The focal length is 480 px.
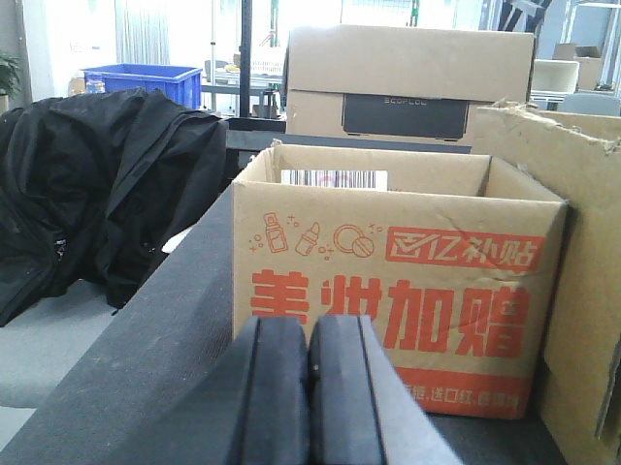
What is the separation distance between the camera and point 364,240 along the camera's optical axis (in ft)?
0.955

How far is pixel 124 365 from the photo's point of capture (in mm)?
361

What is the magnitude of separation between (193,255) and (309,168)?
20.8 cm

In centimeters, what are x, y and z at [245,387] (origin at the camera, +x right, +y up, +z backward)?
(-0.9, -2.8, -7.7)

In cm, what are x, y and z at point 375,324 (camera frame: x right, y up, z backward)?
(4.7, -7.0, -29.9)

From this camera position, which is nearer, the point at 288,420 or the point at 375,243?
the point at 288,420

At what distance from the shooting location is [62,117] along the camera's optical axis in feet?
3.564

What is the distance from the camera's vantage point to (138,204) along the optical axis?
1106mm

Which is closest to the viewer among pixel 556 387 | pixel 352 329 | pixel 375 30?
pixel 352 329

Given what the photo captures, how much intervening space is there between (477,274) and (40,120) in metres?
1.068

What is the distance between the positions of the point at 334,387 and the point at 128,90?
120.5 centimetres

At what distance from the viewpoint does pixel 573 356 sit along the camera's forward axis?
270 millimetres

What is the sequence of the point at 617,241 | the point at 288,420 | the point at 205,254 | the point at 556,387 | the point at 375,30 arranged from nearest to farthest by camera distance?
1. the point at 288,420
2. the point at 617,241
3. the point at 556,387
4. the point at 205,254
5. the point at 375,30

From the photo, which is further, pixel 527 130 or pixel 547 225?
pixel 527 130

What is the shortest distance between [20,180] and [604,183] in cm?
110.1

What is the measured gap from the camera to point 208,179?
110.1cm

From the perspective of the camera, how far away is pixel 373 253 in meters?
0.293

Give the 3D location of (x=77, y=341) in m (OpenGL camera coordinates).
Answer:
(-0.430, -0.253, -0.937)

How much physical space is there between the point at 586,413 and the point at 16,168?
3.688ft

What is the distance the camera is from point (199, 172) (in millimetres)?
1098

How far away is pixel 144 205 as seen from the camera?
111.3cm

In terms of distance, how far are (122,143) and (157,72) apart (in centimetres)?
71.9

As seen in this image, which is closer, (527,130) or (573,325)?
(573,325)
